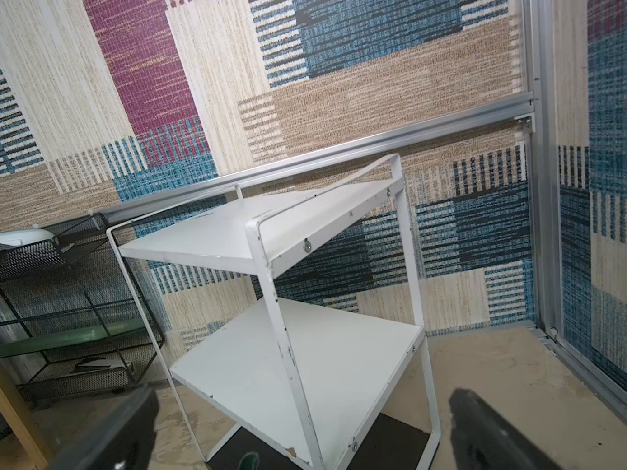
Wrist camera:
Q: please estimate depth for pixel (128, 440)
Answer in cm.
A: 8 cm
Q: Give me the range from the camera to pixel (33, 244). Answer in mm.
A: 481 mm
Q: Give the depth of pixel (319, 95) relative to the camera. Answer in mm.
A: 541 mm
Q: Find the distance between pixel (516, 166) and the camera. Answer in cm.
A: 56 cm
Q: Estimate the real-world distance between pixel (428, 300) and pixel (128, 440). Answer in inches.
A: 25 in
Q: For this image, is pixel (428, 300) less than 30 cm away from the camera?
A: no
